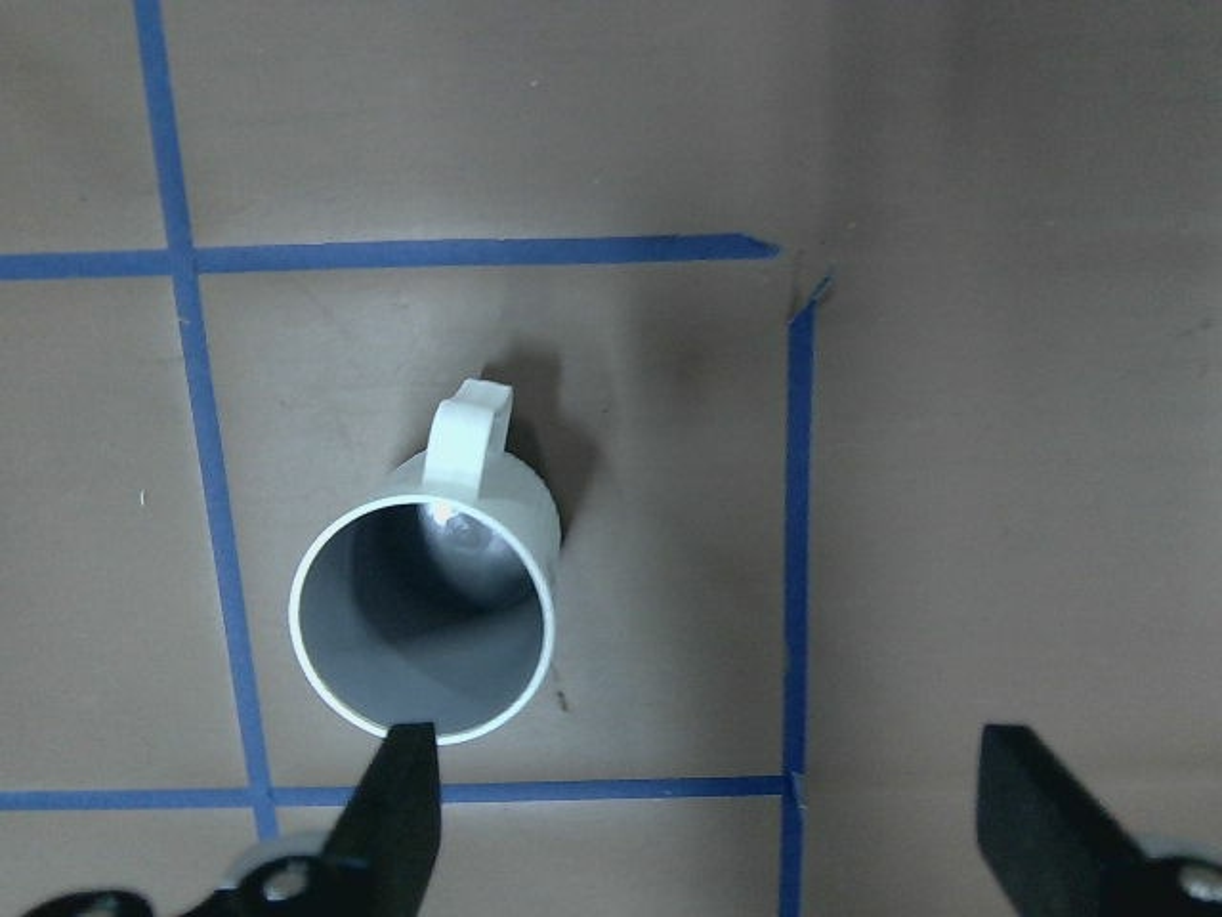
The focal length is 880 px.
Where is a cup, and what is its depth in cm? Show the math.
Position in the image: (422, 612)
Edges: (338, 711), (545, 486)
Apparent span = √((545 − 338)² + (711 − 486)²) = 306 px
Physical span ≈ 10.9 cm
Distance = focal length × physical span ÷ apparent span = 880 × 10.9 ÷ 306 = 31.3 cm
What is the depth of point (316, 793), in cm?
37.8
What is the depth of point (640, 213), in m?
0.320
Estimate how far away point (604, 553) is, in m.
0.353
